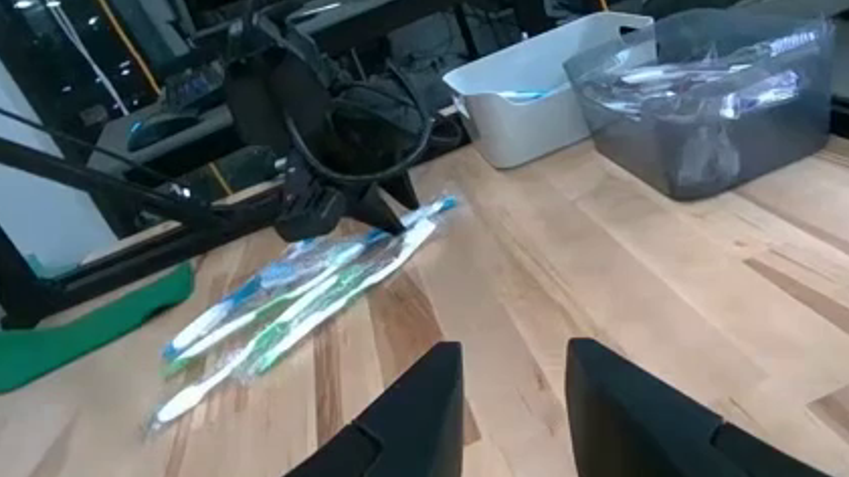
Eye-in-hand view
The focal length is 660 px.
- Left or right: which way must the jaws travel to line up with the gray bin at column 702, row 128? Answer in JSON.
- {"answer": "right"}
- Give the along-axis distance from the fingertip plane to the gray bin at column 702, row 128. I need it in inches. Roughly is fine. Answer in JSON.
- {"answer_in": 14}
